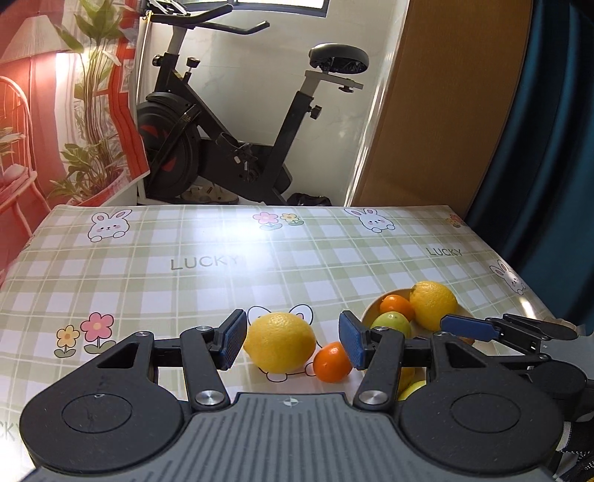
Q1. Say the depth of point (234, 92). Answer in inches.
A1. About 45.1 inches

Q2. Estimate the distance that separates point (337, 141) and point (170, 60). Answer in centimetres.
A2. About 83.5 centimetres

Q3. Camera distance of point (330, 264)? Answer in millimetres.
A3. About 381 millimetres

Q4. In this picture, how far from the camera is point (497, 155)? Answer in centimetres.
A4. About 51.8 centimetres

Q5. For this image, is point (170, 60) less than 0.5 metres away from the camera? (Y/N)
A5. N

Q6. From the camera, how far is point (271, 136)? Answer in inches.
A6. About 49.9 inches

